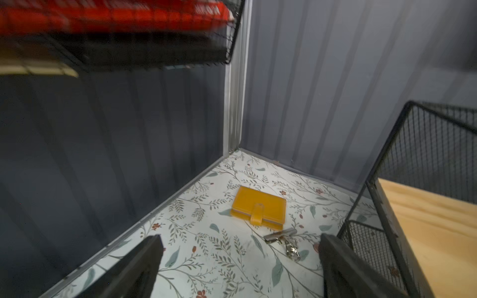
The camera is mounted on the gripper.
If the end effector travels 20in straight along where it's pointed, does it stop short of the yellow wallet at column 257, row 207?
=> no
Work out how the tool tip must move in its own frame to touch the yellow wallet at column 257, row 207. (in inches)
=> right: 1.5, down: 6.3, forward: 7.3
